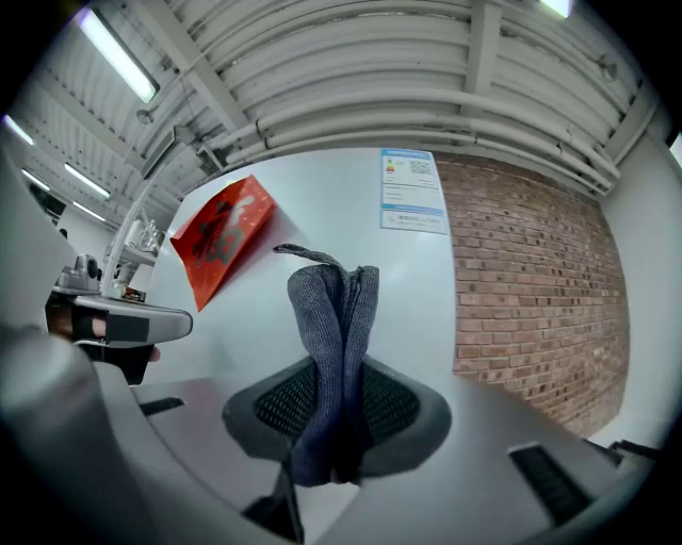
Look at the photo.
Find the distance between the cloth at column 333, row 342 and the camera. Tell me briefly. Answer: About 9.2 cm from the camera.
distance from camera to the surface at column 198, row 216? Tell me briefly. Answer: It's roughly 16.6 cm from the lens.
Which of these two is further from the camera: the surface at column 471, row 171, the surface at column 477, row 258? Tell me briefly. Answer: My answer is the surface at column 471, row 171.
